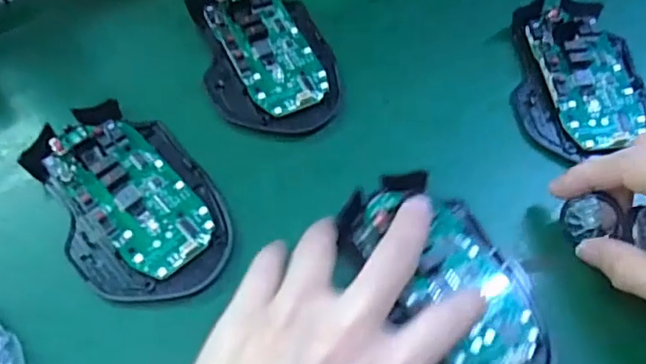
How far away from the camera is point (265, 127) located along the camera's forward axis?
299 mm

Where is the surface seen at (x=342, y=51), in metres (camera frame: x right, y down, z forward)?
(0.011, -0.077, 0.327)

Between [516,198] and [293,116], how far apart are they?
0.416ft

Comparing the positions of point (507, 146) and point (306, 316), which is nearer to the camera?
point (306, 316)

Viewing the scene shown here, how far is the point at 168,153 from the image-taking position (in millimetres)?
285

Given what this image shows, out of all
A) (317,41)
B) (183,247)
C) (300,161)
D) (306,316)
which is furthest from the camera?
(317,41)

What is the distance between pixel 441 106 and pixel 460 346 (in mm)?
138

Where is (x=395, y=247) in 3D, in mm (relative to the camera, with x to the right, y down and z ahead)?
(29, 26, 219)

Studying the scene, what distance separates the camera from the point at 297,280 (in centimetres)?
20.9

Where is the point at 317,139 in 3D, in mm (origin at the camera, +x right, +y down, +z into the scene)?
(-3, -23, 299)

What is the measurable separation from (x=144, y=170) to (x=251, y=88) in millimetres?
74

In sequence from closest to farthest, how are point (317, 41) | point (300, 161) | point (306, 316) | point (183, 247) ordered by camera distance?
point (306, 316) < point (183, 247) < point (300, 161) < point (317, 41)

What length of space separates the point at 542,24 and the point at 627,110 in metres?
0.07

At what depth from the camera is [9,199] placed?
0.28 metres

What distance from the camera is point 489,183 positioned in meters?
0.29

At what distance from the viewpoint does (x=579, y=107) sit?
30.4 centimetres

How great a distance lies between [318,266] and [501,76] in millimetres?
176

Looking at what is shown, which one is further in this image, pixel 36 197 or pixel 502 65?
pixel 502 65

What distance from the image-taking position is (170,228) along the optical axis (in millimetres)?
260

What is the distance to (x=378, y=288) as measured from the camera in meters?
0.20

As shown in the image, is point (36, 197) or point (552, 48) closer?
point (36, 197)

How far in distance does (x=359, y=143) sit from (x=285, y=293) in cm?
12.0

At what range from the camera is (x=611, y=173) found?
0.24m
